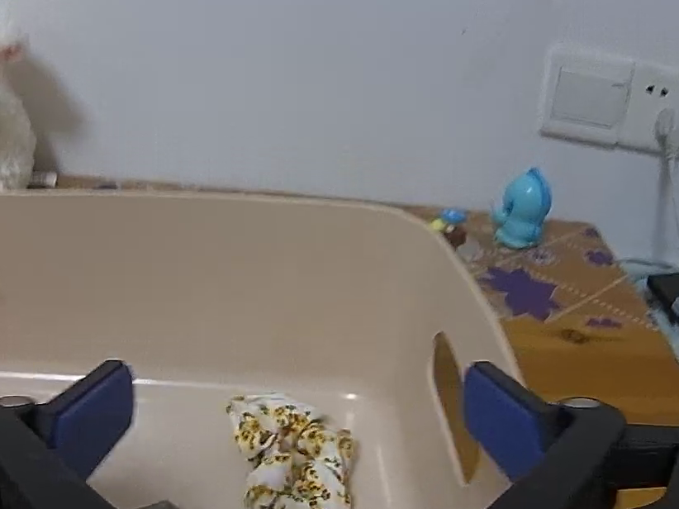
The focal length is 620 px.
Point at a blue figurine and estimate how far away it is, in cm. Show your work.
Location: (528, 197)
Edges: (509, 246), (535, 167)
Size in pixels = √((535 − 509)² + (246 − 167)²) = 83 px
Real size ≈ 7.7 cm
Depth = focal length × real size / size in pixels = 620 × 7.7 / 83 = 57.5 cm
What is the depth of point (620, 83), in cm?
55.0
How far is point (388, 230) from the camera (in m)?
0.31
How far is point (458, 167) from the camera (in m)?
0.61
